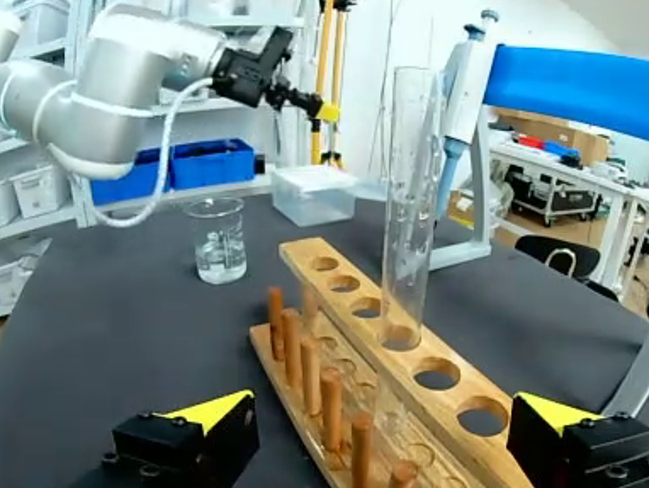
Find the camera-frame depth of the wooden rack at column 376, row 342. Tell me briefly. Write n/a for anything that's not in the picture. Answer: 0.17 meters from the camera.
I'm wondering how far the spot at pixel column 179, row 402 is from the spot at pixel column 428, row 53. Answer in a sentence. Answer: The distance is about 3.00 meters.
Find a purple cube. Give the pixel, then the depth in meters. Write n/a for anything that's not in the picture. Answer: n/a
